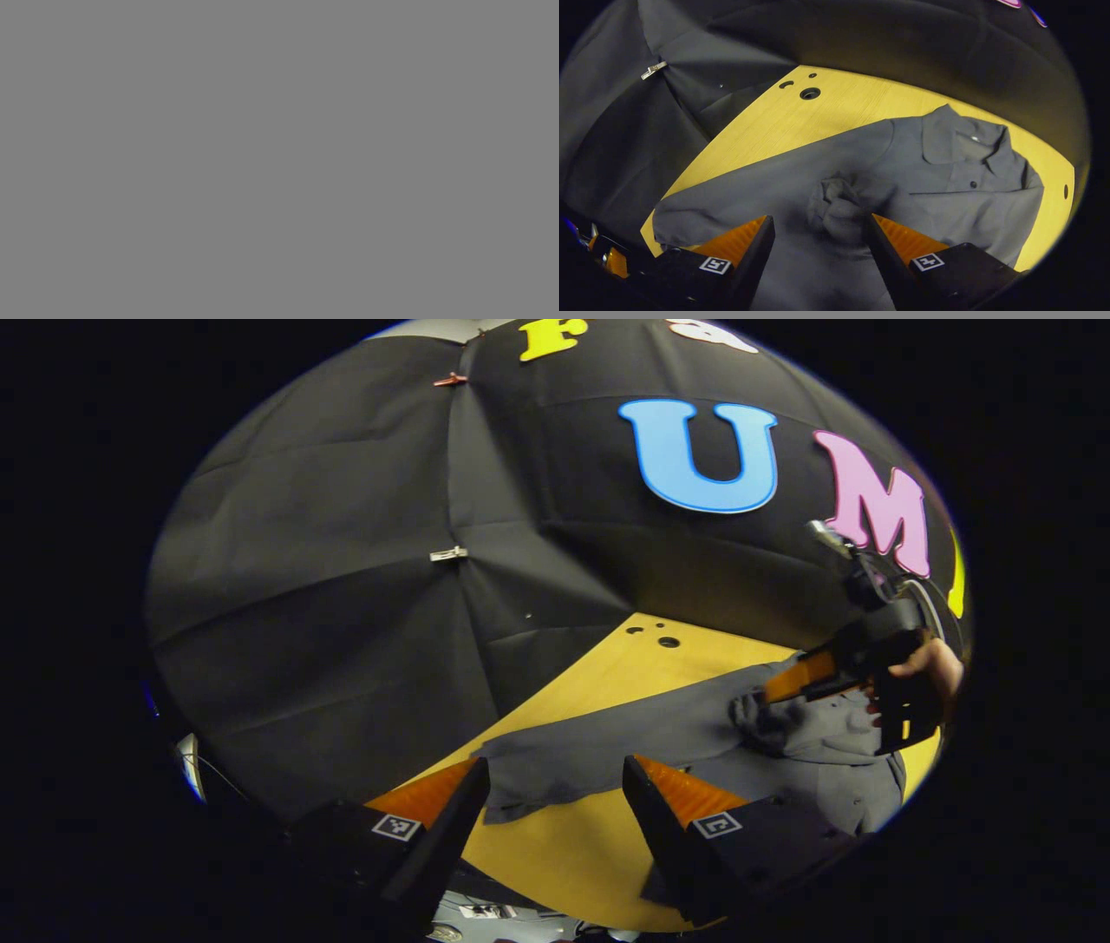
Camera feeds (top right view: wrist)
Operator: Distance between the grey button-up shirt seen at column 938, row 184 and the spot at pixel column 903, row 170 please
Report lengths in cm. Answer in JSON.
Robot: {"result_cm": 6.6}
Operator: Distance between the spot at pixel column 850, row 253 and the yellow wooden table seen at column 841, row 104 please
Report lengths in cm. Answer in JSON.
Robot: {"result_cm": 34.7}
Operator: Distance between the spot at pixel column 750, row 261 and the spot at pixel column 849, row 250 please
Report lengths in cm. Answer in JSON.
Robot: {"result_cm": 17.6}
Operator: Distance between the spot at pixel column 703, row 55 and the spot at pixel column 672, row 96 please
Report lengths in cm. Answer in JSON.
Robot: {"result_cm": 22.1}
